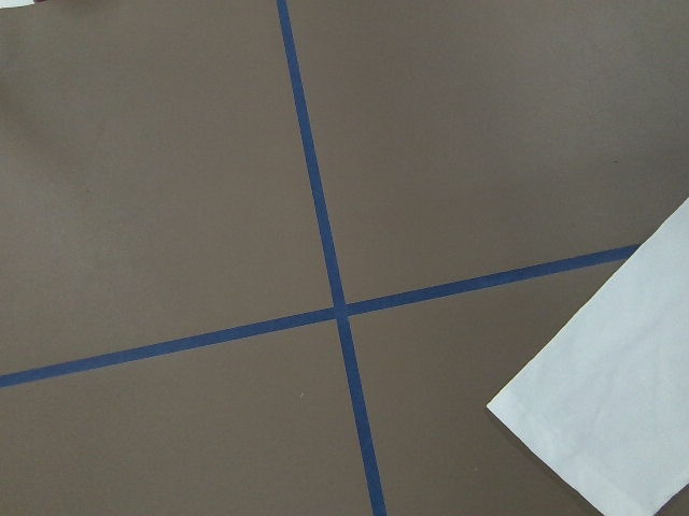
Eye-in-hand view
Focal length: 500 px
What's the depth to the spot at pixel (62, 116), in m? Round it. 0.49 m
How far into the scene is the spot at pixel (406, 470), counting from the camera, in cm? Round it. 37 cm
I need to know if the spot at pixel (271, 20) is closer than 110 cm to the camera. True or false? true
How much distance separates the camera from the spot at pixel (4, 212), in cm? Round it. 47 cm
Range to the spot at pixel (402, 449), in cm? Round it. 38 cm
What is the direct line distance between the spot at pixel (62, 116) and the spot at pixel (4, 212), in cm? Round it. 11 cm
